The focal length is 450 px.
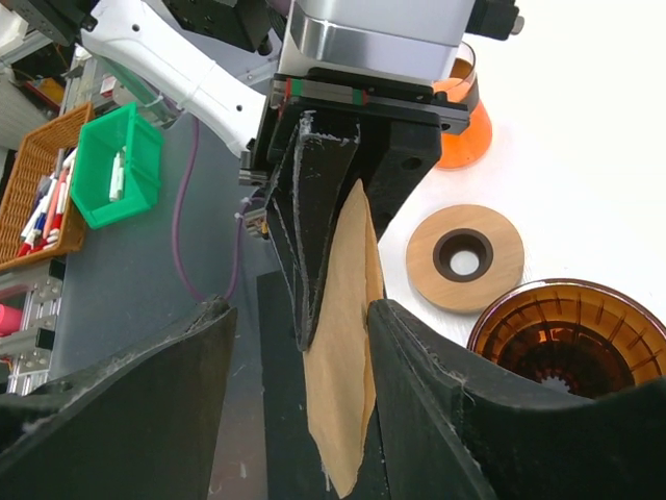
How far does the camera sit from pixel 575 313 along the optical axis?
27.4 cm

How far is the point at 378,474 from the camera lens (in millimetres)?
451

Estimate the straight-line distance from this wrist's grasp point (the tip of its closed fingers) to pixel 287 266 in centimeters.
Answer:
9.0

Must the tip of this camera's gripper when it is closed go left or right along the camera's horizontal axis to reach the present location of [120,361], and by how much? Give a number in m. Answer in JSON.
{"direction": "left", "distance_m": 0.031}

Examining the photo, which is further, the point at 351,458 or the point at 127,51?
the point at 127,51

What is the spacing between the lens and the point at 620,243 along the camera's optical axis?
45.7 cm

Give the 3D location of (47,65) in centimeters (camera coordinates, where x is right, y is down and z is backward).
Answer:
(-78.7, -50.8, -117.8)

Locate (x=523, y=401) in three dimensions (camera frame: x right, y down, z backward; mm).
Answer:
(27, 22, -65)

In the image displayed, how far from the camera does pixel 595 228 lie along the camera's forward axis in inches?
18.53

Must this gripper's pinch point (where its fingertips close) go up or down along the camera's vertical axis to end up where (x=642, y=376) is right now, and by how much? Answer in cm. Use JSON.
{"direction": "down", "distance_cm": 5.1}

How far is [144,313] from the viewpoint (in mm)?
643

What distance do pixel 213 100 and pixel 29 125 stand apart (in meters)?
2.492

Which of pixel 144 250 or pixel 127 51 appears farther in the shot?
pixel 144 250

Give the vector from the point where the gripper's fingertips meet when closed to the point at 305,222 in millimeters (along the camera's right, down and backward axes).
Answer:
(-1, -29, -40)

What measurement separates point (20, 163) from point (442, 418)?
40.04 inches

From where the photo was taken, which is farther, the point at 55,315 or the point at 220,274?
the point at 55,315

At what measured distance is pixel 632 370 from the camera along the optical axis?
0.259 meters

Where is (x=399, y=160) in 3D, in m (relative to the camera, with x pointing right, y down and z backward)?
(0.025, -0.034, -0.172)

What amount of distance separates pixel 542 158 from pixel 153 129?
60.2 centimetres

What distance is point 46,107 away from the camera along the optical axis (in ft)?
7.939

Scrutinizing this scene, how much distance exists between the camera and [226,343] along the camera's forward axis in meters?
0.139

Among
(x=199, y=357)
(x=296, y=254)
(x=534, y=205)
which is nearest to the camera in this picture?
(x=199, y=357)

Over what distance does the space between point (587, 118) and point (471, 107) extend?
14.3 cm

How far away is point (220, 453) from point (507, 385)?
1.690 feet

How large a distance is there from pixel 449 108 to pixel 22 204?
90.8 centimetres

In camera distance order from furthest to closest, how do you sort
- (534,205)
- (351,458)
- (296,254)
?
(534,205) > (296,254) > (351,458)

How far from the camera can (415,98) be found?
17.4 cm
